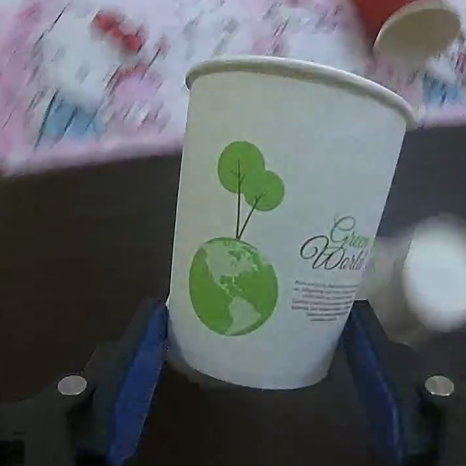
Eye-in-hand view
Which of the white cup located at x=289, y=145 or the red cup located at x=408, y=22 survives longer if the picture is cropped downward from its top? the white cup
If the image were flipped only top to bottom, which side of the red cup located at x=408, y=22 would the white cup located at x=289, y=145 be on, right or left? left
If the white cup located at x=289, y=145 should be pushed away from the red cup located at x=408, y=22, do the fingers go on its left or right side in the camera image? right
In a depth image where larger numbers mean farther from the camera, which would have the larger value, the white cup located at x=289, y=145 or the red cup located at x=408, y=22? the red cup
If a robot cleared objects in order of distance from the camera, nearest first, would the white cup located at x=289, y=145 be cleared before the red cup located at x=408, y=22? yes
